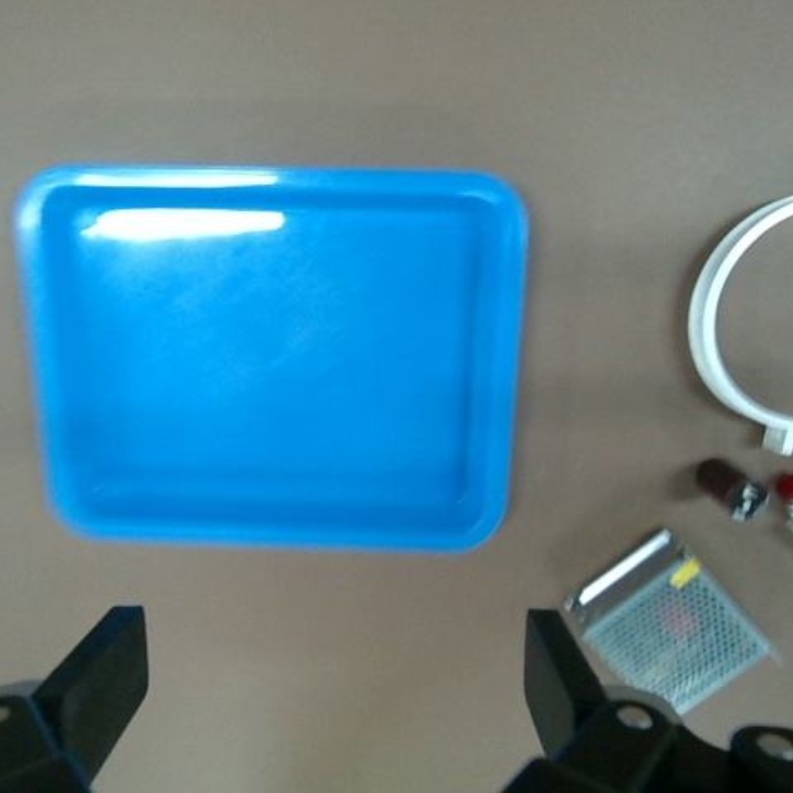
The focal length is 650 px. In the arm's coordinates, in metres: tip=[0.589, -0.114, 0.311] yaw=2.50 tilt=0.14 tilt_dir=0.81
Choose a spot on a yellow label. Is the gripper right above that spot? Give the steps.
Yellow label: at (690, 569)
Spot straight below the gripper: (368, 388)
Gap right in the picture ≈ 0.233 m
Gap up in the picture ≈ -0.131 m
Picture right, in the arm's axes = (cos(yaw), sin(yaw)) = (cos(2.50), sin(2.50)) = (-0.801, 0.598)
Picture up, in the arm's axes = (-sin(yaw), cos(yaw)) = (-0.598, -0.801)
Move = gap right × picture right + gap up × picture up = 0.233 × (-0.801, 0.598) + (-0.131) × (-0.598, -0.801) = (-0.108, 0.244) m
Goal = tip + move = (0.589, -0.114) + (-0.108, 0.244) = (0.481, 0.130) m
Distance to move = √((-0.108)² + 0.244²) = 0.267 m
Lined up (within 0.02 m)? 0.267 ≥ 0.02, so no
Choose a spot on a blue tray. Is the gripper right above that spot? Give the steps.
Blue tray: at (276, 351)
Spot straight below the gripper: (368, 388)
Gap right in the picture ≈ -0.066 m
Gap up in the picture ≈ 0.028 m
Picture right, in the arm's axes = (cos(yaw), sin(yaw)) = (cos(2.50), sin(2.50)) = (-0.801, 0.598)
Picture up, in the arm's axes = (-sin(yaw), cos(yaw)) = (-0.598, -0.801)
Move = gap right × picture right + gap up × picture up = -0.066 × (-0.801, 0.598) + 0.028 × (-0.598, -0.801) = (0.036, -0.062) m
Goal = tip + move = (0.589, -0.114) + (0.036, -0.062) = (0.625, -0.176) m
Distance to move = √(0.036² + (-0.062)²) = 0.072 m
Lined up (within 0.02 m)? 0.072 ≥ 0.02, so no
